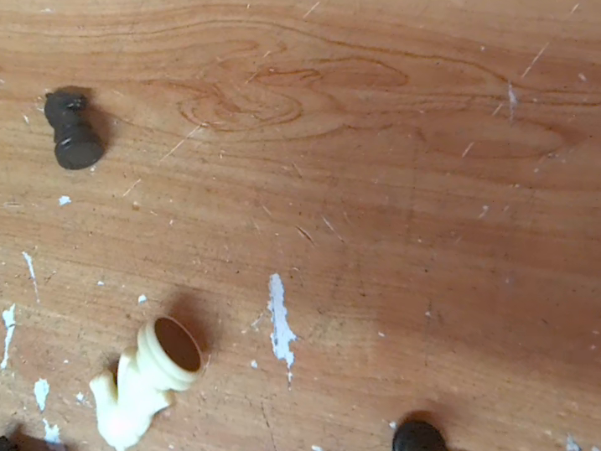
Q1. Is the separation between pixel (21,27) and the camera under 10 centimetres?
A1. No.

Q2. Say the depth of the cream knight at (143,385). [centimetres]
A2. 18.2 centimetres.

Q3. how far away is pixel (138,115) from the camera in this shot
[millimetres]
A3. 210 millimetres.

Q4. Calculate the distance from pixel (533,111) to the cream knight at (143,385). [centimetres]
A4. 15.4 centimetres.

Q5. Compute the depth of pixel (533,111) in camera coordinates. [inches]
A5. 8.0 inches.

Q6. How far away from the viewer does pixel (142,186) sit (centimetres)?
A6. 20.7 centimetres.

